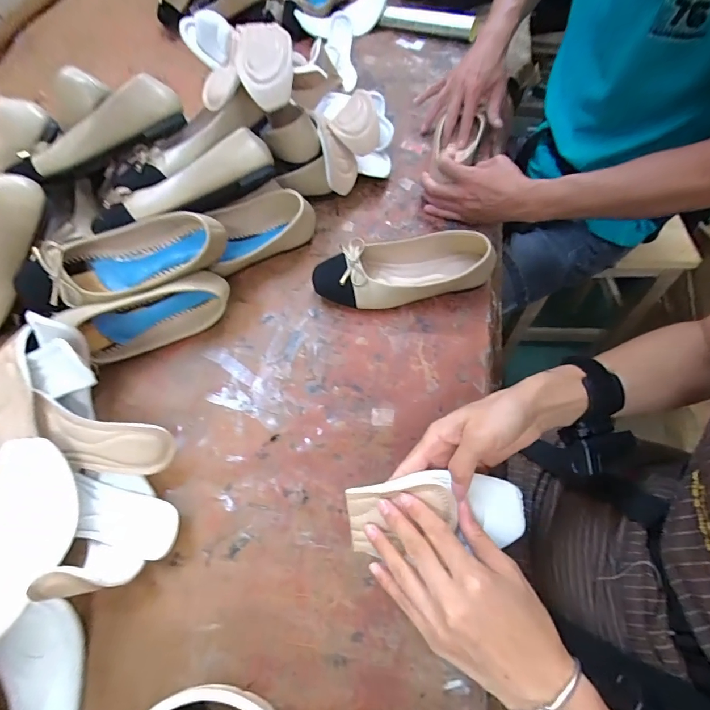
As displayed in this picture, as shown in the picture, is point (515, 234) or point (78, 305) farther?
point (515, 234)

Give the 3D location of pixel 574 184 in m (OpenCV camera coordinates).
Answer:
(0.280, -0.218, 0.499)

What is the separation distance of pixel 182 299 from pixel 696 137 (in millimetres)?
732

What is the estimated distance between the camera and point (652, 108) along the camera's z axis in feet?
1.707

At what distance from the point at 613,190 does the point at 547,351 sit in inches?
29.56

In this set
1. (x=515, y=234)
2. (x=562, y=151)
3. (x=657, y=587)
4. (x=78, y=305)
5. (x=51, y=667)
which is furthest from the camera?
(x=515, y=234)

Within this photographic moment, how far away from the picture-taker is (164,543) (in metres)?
0.399

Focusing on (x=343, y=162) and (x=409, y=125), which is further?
(x=409, y=125)

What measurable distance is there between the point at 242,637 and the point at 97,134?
1.914 feet

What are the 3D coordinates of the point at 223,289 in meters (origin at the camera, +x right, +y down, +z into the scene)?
(-0.169, -0.084, 0.511)

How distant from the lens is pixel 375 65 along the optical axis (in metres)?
0.808

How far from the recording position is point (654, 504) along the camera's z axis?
370 millimetres

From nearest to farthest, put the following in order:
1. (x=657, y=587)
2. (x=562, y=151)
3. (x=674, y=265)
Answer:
(x=657, y=587) → (x=562, y=151) → (x=674, y=265)

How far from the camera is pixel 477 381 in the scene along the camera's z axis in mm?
482

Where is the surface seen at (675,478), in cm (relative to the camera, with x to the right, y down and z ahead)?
(30.8, 11.8, 38.1)

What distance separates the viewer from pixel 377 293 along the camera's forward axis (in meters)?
0.523

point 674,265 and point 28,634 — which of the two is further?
point 674,265

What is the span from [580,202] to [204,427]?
1.798ft

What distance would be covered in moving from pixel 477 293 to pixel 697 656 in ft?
1.337

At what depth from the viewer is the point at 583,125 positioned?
60.1 centimetres

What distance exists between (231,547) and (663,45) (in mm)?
749

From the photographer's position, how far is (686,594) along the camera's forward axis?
303mm

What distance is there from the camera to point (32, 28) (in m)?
0.969
